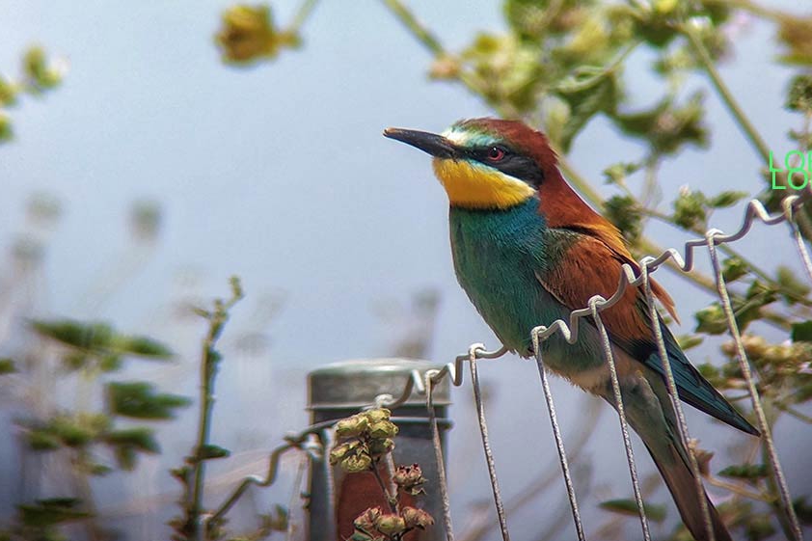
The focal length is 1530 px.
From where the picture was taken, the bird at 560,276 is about 0.688 meters away.
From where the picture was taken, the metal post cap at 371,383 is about 0.621 meters away.
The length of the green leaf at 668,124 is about 0.046 meters.
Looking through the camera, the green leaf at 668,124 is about 0.824 meters away.
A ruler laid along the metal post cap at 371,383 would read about 0.058 meters.
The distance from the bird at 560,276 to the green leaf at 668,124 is 0.176 meters.
